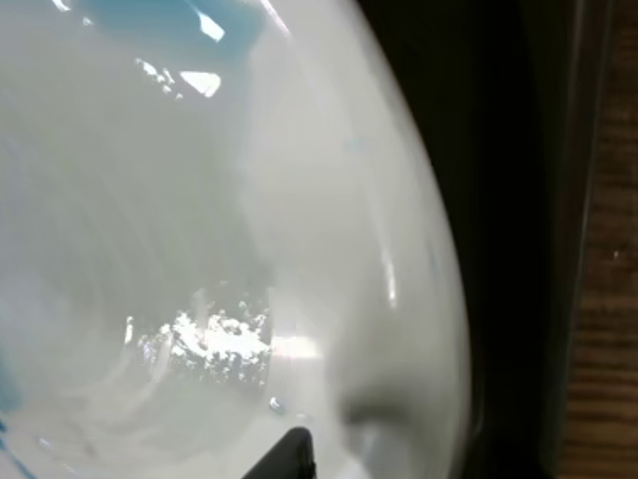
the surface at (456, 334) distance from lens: 94 mm
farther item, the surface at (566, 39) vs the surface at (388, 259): the surface at (388, 259)
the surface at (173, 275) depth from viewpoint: 109 mm
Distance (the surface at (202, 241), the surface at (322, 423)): 42 mm
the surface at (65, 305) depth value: 119 mm
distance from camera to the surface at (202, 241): 104 mm
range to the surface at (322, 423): 109 mm
